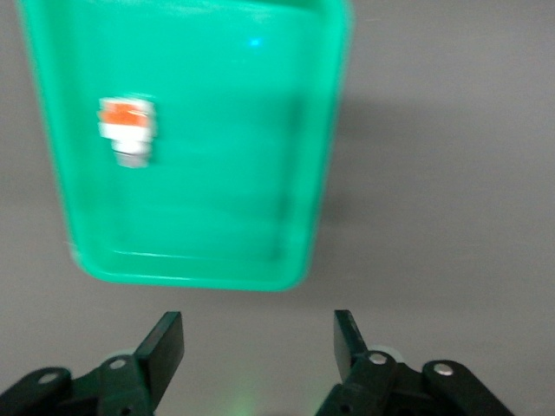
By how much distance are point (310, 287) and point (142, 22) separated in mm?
355

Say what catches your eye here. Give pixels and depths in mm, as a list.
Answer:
- green tray (321,131): 324 mm
- white-bodied button (127,131): 316 mm

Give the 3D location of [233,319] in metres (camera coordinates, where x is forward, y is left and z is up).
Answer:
(0.479, 0.066, -0.154)

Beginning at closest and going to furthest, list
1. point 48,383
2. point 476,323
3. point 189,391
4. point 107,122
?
point 48,383 → point 107,122 → point 476,323 → point 189,391

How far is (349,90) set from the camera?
336mm

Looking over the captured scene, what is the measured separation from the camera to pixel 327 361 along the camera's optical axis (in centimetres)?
53.3

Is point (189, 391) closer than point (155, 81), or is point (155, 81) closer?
point (155, 81)

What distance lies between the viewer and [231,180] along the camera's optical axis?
0.375 m

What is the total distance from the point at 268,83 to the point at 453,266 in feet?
1.111

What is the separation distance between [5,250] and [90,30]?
0.939 ft

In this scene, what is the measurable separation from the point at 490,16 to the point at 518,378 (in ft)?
1.913

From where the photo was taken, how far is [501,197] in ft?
1.320

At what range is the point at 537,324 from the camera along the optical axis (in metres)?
0.515

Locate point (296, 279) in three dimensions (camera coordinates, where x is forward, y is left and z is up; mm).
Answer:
(412, -20, -83)

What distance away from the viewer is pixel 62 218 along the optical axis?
389mm

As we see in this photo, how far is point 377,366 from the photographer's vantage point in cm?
10.6

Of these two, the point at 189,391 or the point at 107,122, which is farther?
the point at 189,391

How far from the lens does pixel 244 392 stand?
0.562 meters
